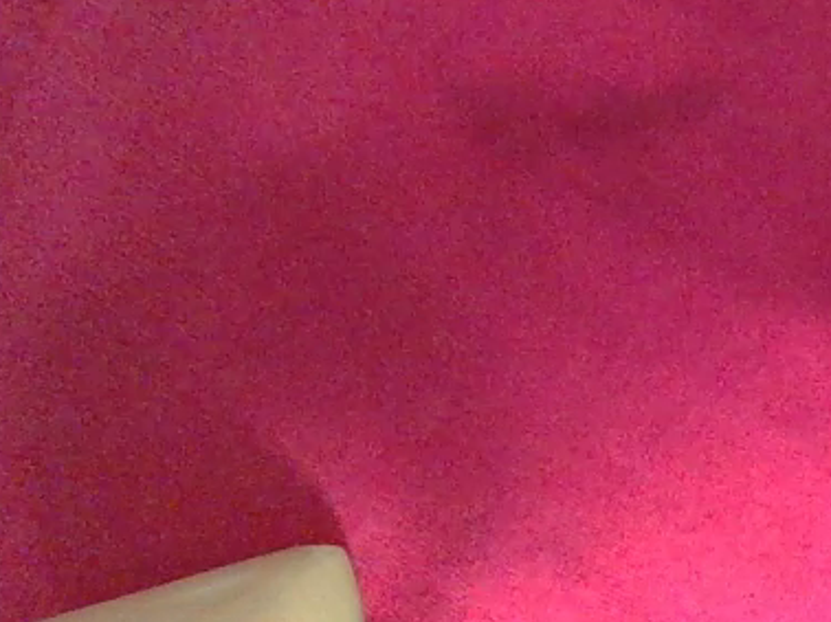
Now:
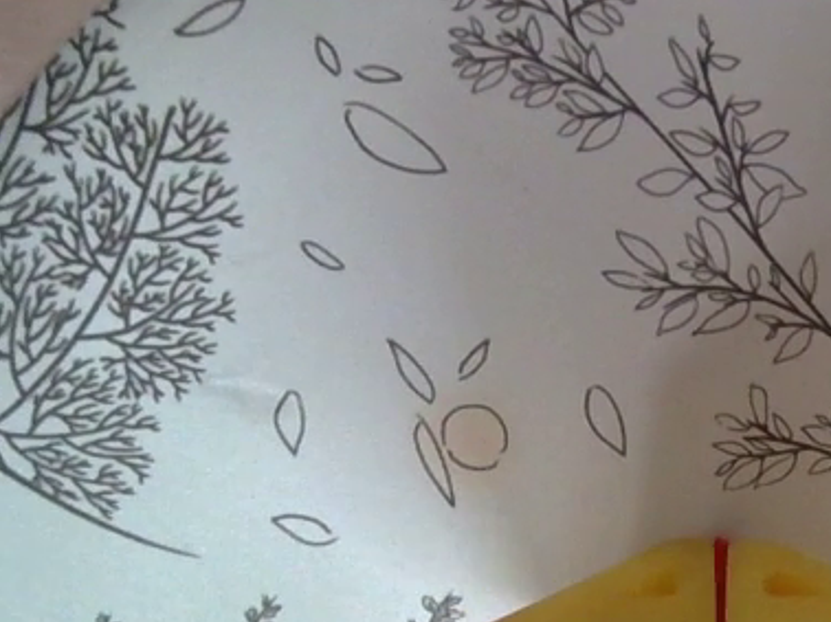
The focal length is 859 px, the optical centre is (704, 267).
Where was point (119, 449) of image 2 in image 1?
out of view
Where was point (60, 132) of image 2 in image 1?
out of view
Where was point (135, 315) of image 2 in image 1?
out of view
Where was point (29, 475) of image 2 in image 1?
out of view
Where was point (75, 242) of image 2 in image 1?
out of view
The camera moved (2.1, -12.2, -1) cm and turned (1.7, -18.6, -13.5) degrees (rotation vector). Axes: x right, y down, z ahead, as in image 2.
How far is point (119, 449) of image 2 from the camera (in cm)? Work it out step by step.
Same point in image 1: out of view, so can't triangulate
Estimated depth: about 9.1 cm
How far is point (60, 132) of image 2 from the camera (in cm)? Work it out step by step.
Same point in image 1: out of view, so can't triangulate
Estimated depth: about 8.5 cm
